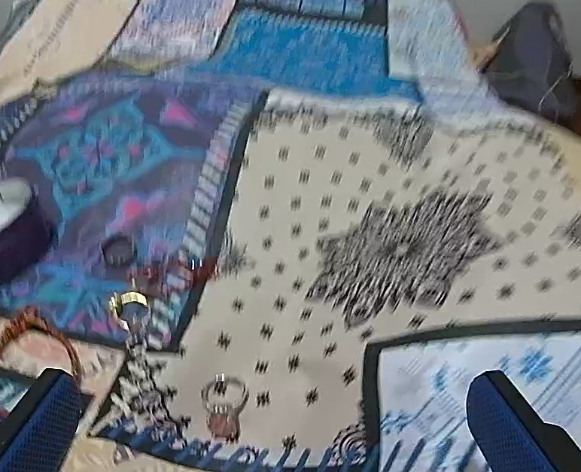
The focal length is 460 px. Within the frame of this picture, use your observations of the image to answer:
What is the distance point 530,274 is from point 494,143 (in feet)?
0.395

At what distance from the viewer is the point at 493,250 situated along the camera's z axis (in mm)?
192

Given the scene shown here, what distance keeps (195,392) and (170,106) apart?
8.72 inches

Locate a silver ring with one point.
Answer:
[225,393]

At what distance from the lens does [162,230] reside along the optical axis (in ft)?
0.884

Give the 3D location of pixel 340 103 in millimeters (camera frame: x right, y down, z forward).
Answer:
(39, -103, 350)

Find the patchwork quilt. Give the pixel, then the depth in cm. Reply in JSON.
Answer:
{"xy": [435, 229], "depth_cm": 23.0}

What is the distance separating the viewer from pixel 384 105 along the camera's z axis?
0.342 m

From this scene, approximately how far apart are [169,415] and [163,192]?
0.473 feet

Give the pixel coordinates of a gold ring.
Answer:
(126, 300)

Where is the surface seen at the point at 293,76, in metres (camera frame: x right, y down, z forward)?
(0.004, -0.180, 0.502)

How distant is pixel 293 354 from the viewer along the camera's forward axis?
20.5 centimetres

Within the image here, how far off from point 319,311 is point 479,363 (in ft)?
0.291

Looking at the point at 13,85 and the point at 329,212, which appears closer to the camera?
the point at 329,212

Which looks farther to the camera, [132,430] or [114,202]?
[114,202]

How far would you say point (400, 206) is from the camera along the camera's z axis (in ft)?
0.882

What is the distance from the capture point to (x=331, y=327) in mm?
207

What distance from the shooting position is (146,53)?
0.572 metres

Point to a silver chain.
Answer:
(145,373)

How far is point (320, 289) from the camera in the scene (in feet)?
0.785

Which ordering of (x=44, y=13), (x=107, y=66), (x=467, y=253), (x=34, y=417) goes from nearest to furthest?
(x=34, y=417)
(x=467, y=253)
(x=107, y=66)
(x=44, y=13)
